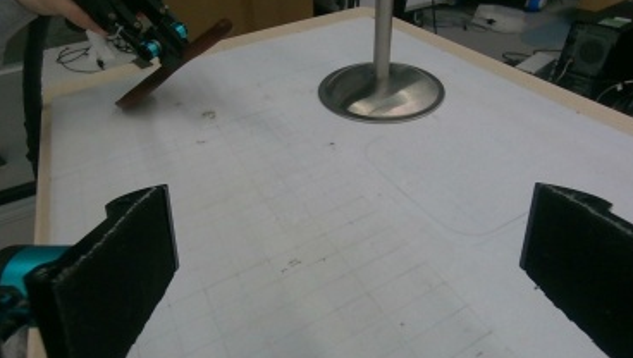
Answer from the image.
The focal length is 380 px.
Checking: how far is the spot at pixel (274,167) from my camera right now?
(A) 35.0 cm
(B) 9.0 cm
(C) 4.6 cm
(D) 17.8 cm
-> (A)
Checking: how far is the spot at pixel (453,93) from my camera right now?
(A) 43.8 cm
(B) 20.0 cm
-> (A)
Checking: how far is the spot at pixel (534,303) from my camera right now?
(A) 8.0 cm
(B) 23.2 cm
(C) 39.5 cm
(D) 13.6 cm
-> (B)
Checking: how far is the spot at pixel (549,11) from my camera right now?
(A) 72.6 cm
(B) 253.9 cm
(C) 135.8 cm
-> (B)
